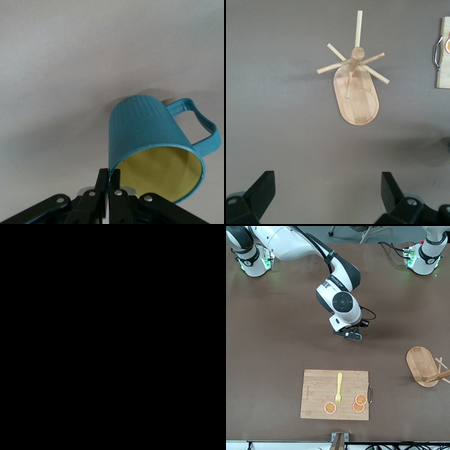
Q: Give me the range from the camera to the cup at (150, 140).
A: 13.8 centimeters, roughly.
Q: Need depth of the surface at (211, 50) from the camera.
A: Roughly 21.0 centimeters from the viewpoint.
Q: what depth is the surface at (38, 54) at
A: That's 24.6 centimeters.
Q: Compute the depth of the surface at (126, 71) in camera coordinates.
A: About 23.7 centimeters from the camera.
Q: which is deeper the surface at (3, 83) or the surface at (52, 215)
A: That's the surface at (3, 83).
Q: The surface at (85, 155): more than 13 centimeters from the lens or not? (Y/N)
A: Y.
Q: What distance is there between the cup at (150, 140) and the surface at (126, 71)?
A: It comes to 12.5 centimeters.
